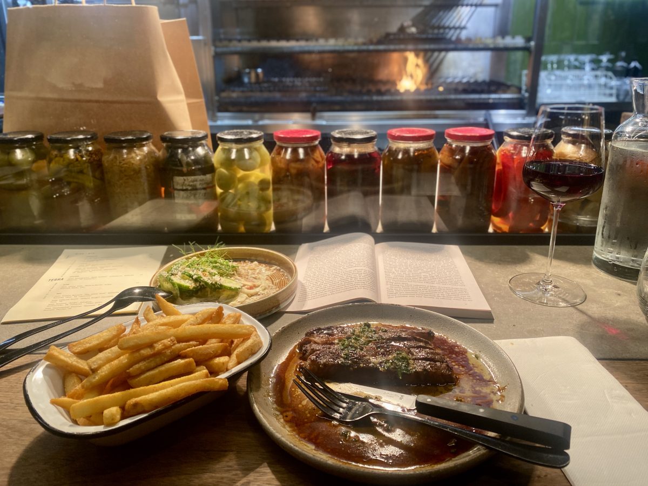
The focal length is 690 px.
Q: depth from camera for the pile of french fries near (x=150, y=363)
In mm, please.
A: I'd estimate 500 mm.
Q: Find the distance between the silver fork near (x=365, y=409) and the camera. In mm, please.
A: Maybe 509 mm.
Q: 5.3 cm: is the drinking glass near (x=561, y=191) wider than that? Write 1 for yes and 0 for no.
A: 1
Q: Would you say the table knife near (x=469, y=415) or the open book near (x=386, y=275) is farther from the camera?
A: Probably the open book.
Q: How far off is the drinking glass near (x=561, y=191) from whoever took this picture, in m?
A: 0.685 m.
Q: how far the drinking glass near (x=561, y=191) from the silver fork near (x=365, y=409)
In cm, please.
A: Approximately 32.1 cm.
